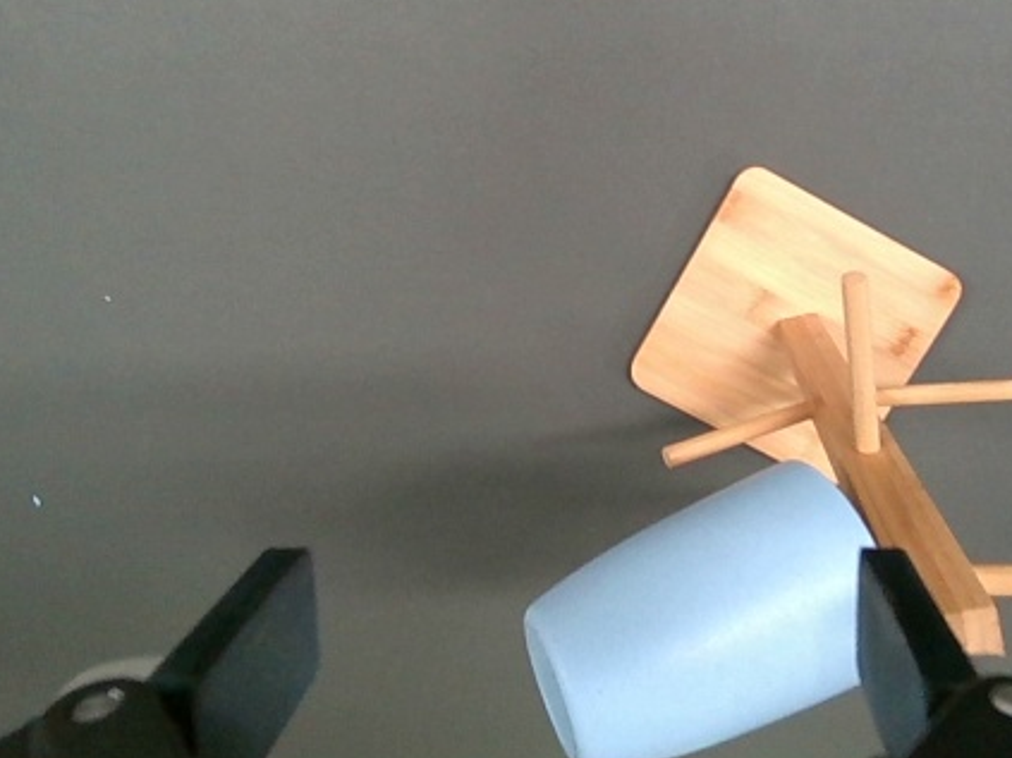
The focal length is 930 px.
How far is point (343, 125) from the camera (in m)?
0.588
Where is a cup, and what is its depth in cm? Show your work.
Position in the image: (709, 627)
Edges: (664, 520), (753, 727)
Size in pixels = sqrt((753 - 664)^2 + (727 - 520)^2) = 225 px
Actual size: about 7.1 cm
Depth = focal length * actual size / size in pixels = 930 * 7.1 / 225 = 29.3 cm
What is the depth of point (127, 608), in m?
0.642
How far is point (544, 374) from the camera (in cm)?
61.1
